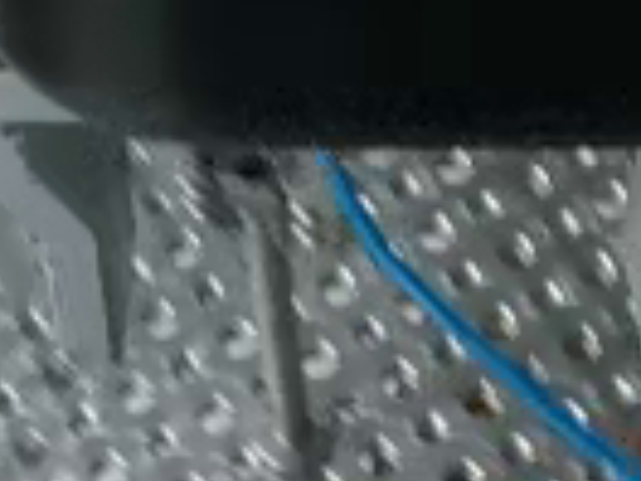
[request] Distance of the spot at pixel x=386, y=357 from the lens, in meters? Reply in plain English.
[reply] Relative to the camera, the spot at pixel x=386, y=357 sits at a depth of 0.353 meters.
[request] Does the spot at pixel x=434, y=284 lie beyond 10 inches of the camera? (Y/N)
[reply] Y
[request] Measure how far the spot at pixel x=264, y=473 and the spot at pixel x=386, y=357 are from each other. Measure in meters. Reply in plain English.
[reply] The distance from the spot at pixel x=264, y=473 to the spot at pixel x=386, y=357 is 0.041 meters.
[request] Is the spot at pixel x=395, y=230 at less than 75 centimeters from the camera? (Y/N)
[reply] Y
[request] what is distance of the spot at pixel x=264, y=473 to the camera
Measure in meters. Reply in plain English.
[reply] Relative to the camera, the spot at pixel x=264, y=473 sits at a depth of 0.342 meters.
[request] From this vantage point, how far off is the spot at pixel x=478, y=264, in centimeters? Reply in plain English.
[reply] In camera coordinates, the spot at pixel x=478, y=264 has a depth of 36.1 centimeters.
